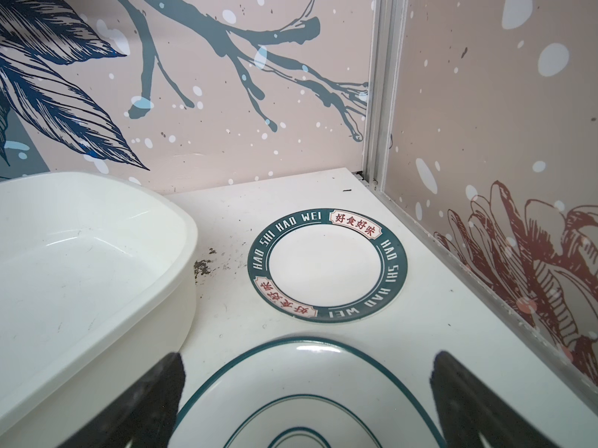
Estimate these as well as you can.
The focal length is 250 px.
depth to pixel x=516, y=176: 252 mm
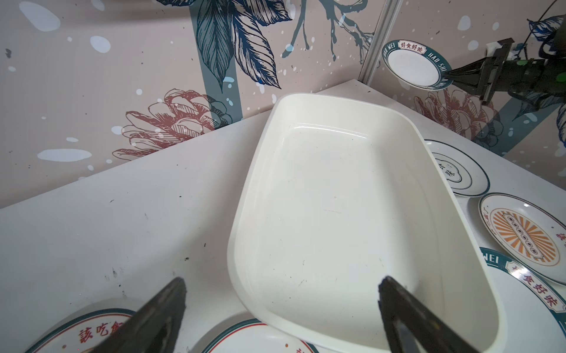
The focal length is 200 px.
depth to pixel x=343, y=297: 283 mm
